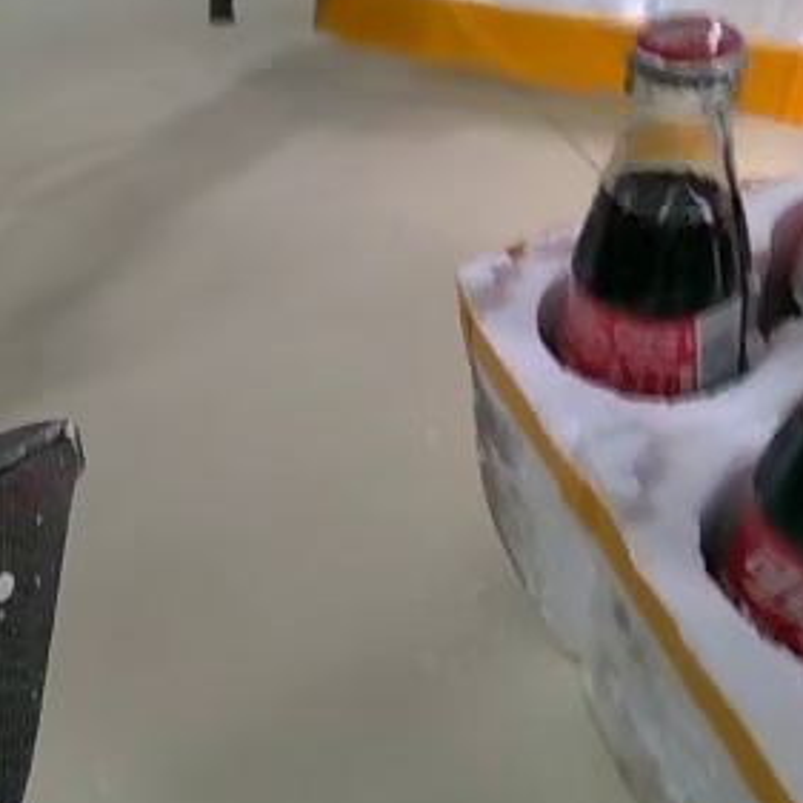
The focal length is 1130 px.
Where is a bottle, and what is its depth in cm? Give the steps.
Pixel: (655, 295)
Opposite edges: (648, 24), (648, 395)
Size in pixels = 395 - 24 = 371 px
Actual size ~ 8.6 cm
Depth = focal length * actual size / size in pixels = 1130 * 8.6 / 371 = 26.2 cm
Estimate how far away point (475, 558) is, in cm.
35.8
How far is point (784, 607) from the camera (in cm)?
23.2
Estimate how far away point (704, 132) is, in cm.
25.4
